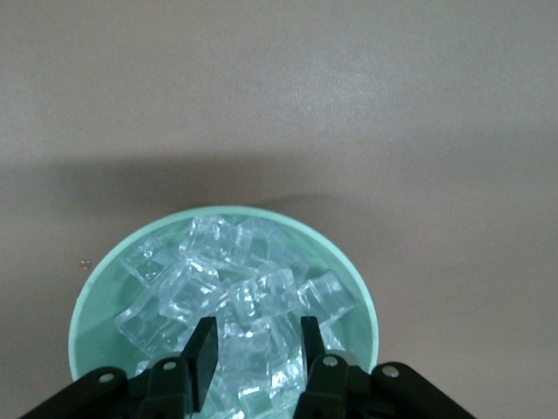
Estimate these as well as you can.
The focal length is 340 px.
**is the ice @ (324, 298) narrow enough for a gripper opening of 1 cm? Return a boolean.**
false

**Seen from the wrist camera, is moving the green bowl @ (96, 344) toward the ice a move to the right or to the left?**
right

